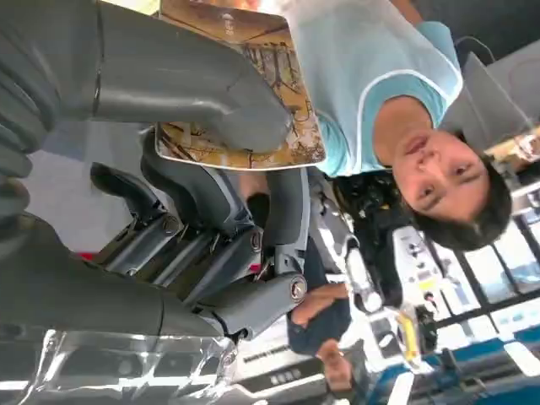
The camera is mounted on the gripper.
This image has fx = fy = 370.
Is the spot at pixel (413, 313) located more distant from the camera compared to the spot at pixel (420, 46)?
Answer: Yes.
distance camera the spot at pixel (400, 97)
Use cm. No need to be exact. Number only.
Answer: 74
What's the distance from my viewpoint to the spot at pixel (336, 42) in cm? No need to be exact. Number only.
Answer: 77
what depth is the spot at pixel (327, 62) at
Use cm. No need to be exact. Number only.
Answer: 77
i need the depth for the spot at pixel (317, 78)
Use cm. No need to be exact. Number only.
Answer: 79
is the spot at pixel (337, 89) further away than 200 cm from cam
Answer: No.
